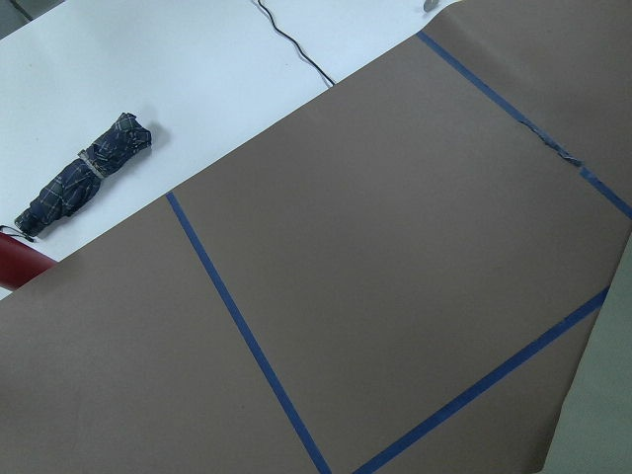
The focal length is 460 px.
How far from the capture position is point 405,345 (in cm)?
46.3

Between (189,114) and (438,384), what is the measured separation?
598 mm

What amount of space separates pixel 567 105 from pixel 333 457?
1.549ft

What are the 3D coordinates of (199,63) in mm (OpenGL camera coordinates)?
(-211, 319, -833)

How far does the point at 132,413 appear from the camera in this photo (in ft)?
1.595

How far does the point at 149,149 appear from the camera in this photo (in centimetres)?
77.0

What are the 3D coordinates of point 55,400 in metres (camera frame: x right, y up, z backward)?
(-0.289, -0.178, -0.508)

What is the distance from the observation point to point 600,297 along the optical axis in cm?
44.7

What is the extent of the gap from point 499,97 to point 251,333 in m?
0.409

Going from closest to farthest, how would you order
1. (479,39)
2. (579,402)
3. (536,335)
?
(579,402) < (536,335) < (479,39)

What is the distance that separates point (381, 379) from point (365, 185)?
0.224m

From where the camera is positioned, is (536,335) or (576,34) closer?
(536,335)

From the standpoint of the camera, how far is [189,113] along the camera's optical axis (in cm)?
78.7

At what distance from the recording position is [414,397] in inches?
17.37

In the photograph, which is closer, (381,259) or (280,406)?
(280,406)

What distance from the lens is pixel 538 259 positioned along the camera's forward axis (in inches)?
18.62

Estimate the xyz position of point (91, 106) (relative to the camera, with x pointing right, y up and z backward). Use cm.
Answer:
(-41.2, 24.5, -84.0)

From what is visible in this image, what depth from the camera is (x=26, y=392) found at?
1.701ft

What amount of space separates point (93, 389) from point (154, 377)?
7.2 centimetres

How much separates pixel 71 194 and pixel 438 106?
563mm

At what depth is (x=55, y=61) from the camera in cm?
91.2

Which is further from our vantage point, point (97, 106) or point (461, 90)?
point (97, 106)

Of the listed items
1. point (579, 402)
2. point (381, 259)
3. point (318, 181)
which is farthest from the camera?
point (318, 181)
